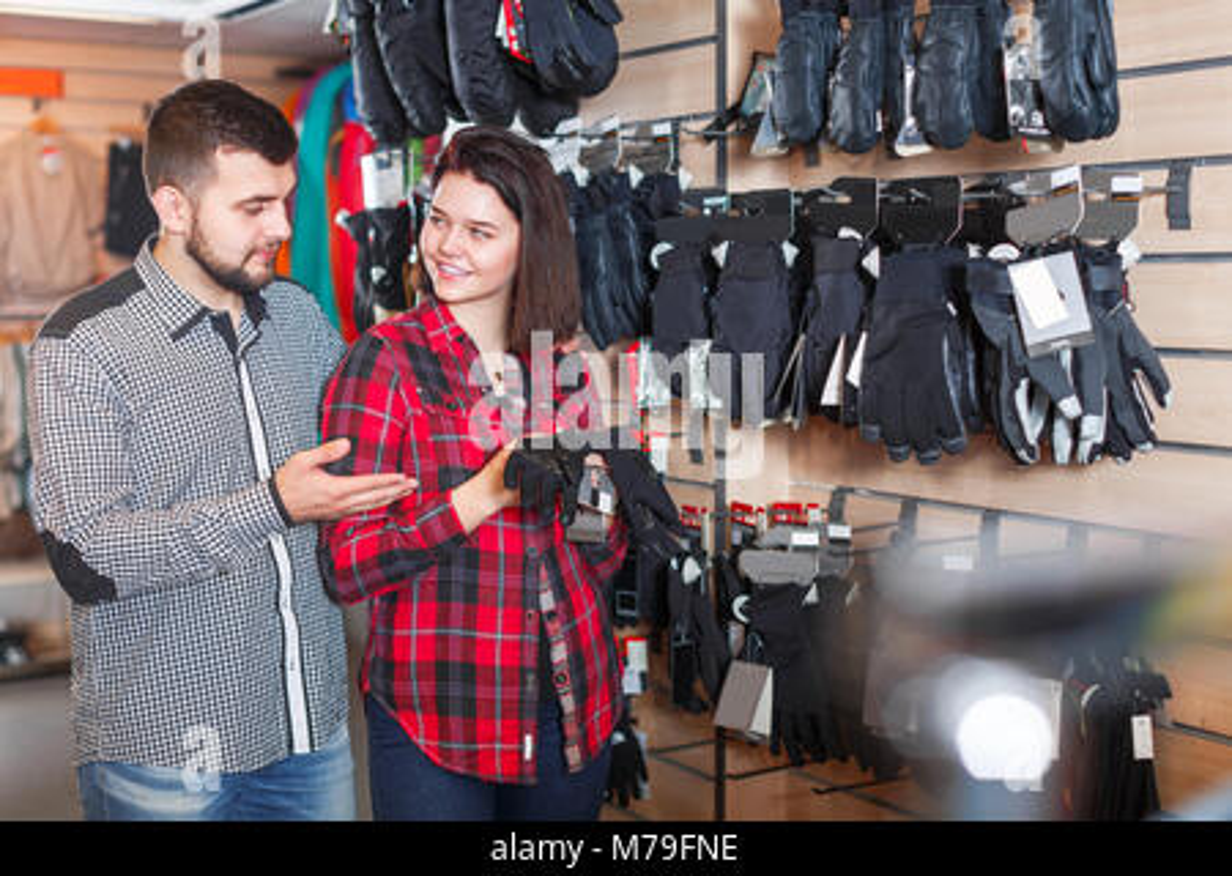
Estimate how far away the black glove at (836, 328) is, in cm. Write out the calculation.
Edges: (846, 236), (829, 417)
True size: about 38.6 cm
Apparent size = sqrt((846 - 829)^2 + (417 - 236)^2) = 182 px
Focal length: about 1280 px
Depth = focal length * true size / apparent size = 1280 * 38.6 / 182 = 271.5 cm
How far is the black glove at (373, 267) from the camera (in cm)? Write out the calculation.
Edges: (346, 213), (364, 330)
True size: about 34.1 cm
Apparent size = sqrt((364 - 346)^2 + (330 - 213)^2) = 118 px
Depth = focal length * true size / apparent size = 1280 * 34.1 / 118 = 369.9 cm
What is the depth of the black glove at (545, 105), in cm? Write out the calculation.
Edges: (511, 66), (578, 111)
True size: about 20.6 cm
Apparent size = sqrt((578 - 511)^2 + (111 - 66)^2) = 81 px
Depth = focal length * true size / apparent size = 1280 * 20.6 / 81 = 325.5 cm
